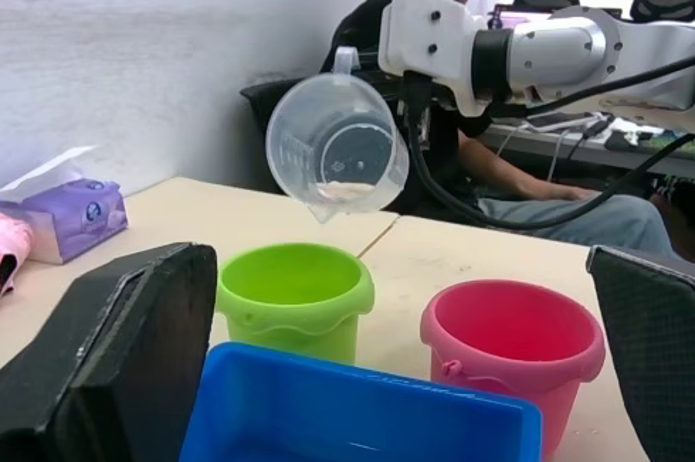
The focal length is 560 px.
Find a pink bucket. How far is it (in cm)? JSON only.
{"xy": [508, 337], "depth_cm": 37.5}
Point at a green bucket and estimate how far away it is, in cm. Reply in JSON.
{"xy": [284, 313], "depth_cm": 33.8}
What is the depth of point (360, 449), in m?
0.315
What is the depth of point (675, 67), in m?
0.294
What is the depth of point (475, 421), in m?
0.286
